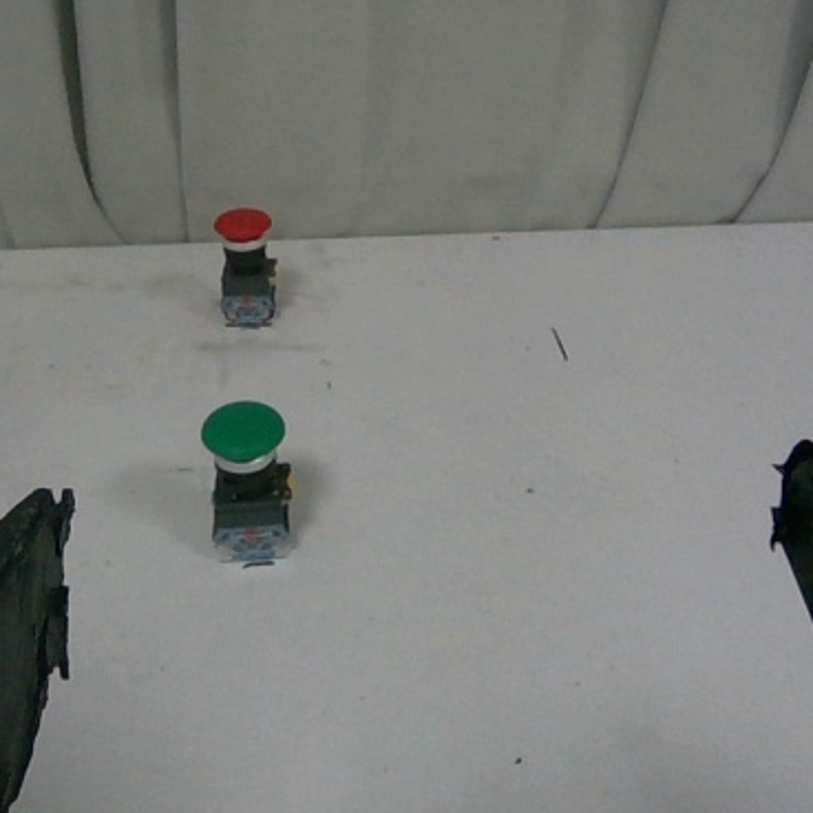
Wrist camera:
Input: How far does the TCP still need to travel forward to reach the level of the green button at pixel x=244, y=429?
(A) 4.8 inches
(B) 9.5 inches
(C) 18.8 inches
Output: B
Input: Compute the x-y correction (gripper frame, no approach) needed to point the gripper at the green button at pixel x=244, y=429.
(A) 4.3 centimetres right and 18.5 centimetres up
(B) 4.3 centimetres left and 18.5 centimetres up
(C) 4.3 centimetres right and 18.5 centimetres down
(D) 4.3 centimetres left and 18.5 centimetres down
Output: D
